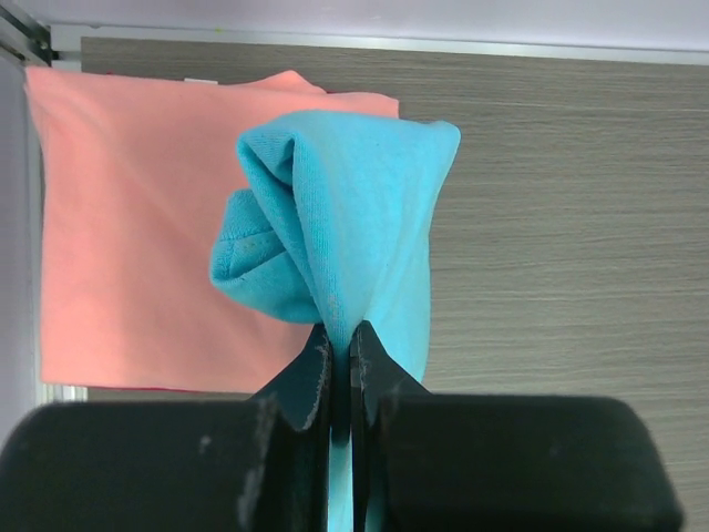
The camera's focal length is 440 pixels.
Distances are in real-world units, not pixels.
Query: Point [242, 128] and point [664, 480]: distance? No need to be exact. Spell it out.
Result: Thirty-one centimetres
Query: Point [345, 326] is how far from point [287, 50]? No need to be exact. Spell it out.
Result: Thirty-one centimetres
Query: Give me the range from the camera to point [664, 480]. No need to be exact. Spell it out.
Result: Three centimetres
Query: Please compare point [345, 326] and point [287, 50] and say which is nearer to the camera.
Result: Point [345, 326]
